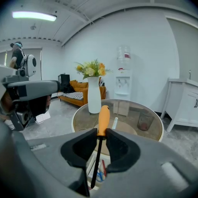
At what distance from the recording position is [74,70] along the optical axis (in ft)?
6.858

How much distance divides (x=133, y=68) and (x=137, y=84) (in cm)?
33.0

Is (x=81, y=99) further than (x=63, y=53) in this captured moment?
No

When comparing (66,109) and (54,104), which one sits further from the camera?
(54,104)

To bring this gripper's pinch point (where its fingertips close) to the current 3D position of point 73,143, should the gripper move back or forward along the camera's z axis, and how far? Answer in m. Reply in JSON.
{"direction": "back", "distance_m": 0.054}

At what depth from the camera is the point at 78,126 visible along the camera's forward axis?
0.292 meters

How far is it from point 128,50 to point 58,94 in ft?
7.547

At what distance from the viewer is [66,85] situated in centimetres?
177.3

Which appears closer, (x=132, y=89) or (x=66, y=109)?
(x=132, y=89)

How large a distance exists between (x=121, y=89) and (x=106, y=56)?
0.936 metres

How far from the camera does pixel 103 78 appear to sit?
1.468m

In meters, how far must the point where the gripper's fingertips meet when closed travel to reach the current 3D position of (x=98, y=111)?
0.299

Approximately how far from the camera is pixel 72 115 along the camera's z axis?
1181mm

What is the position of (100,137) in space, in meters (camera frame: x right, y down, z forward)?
(0.002, 0.074, 0.100)

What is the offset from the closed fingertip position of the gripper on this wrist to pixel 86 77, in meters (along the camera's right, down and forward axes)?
(-0.076, -0.189, 0.243)

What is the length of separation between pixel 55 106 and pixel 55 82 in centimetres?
212.5

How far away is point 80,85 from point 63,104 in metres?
0.857

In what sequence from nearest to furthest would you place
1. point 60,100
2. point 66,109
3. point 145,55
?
point 145,55 → point 66,109 → point 60,100

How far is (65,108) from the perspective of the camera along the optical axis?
1.538 meters

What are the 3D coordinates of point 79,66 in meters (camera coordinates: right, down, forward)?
(-0.122, -0.204, 0.332)

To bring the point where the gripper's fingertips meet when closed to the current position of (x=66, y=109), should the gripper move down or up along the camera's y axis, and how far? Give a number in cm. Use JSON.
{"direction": "down", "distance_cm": 22.4}

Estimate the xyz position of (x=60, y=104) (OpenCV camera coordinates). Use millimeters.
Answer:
(-1294, 189, 1801)

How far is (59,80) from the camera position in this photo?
2.219 m

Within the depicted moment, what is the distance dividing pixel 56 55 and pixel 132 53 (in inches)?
130.20

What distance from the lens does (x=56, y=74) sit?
2402 millimetres

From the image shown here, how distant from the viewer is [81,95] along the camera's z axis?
1268 mm

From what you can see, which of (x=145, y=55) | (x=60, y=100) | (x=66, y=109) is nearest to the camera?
(x=145, y=55)
